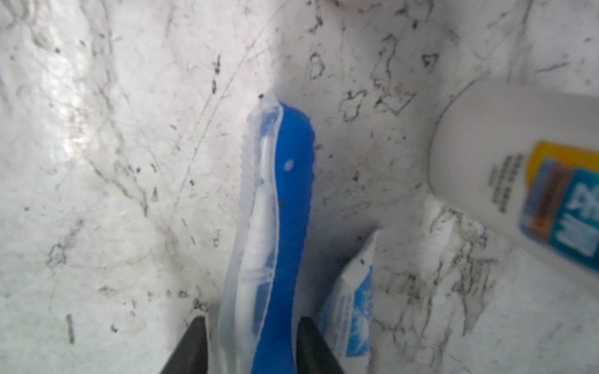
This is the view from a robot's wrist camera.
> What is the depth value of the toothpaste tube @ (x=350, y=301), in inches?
Roughly 3.8 in.
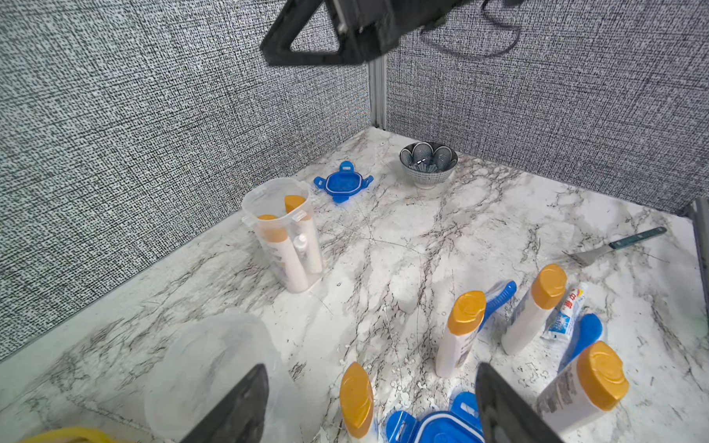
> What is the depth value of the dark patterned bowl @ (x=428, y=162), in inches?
Roughly 21.9 in.
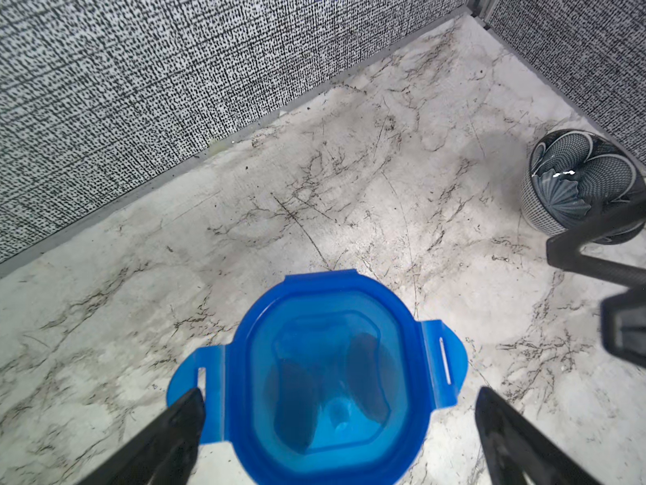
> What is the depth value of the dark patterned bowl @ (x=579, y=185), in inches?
Roughly 11.0 in.
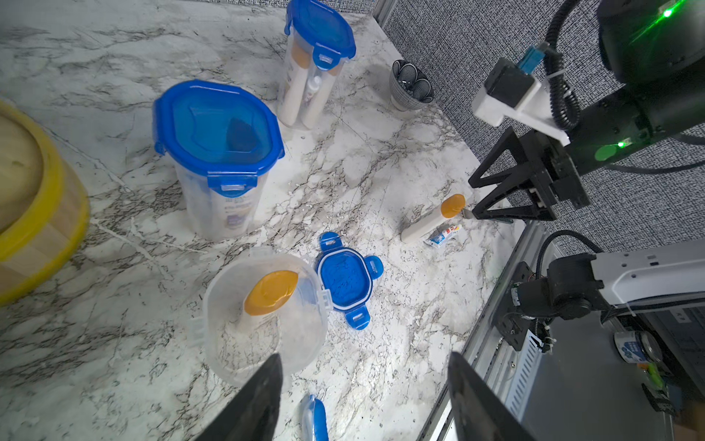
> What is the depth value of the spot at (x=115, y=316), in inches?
Roughly 8.6 in.
